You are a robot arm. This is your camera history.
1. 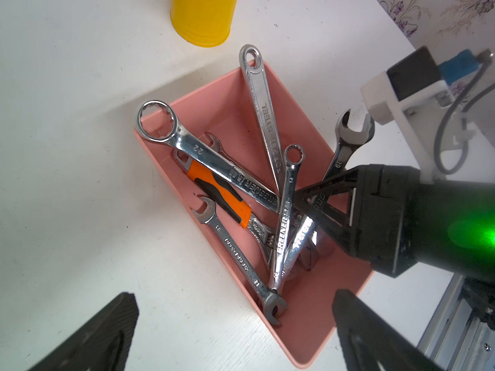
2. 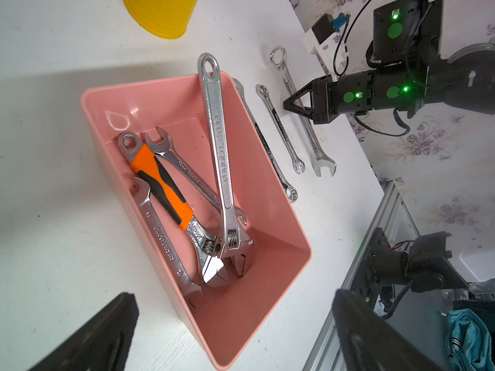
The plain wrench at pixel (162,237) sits 9.0 inches from the camera.
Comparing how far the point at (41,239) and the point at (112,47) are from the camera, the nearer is the point at (41,239).
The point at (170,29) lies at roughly 11.2 inches from the camera.
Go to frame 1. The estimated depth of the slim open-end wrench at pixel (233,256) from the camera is 9.4 inches.
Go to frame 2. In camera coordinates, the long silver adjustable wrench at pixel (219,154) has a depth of 9.5 inches.
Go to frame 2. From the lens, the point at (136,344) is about 7.9 inches away.
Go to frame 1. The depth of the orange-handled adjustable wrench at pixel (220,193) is 9.7 inches.
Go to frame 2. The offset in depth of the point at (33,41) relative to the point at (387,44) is -3.3 inches.
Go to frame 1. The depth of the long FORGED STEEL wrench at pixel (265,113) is 8.9 inches.
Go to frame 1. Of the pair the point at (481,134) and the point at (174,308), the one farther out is the point at (481,134).
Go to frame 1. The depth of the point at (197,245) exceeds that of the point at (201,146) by 1.8 inches.
